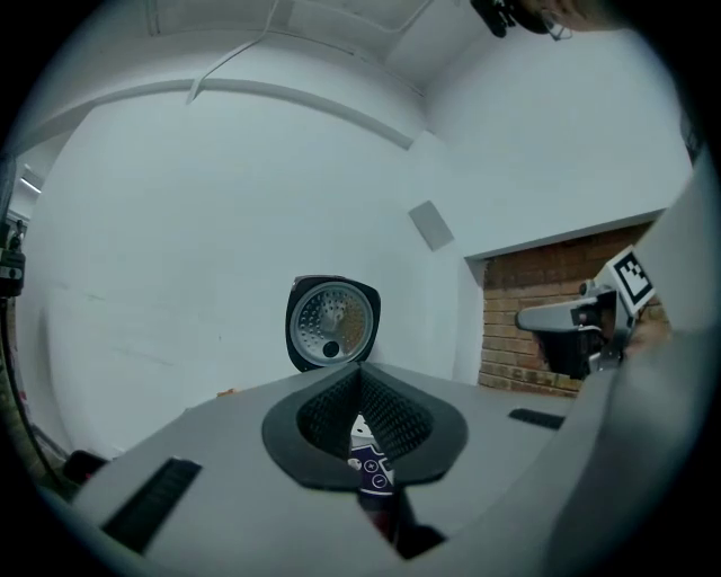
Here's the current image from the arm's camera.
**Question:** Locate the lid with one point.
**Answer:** x=332, y=323

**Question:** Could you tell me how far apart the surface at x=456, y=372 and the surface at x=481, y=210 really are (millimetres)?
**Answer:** 726 mm.

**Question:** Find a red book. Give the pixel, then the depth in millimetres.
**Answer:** No red book in view.

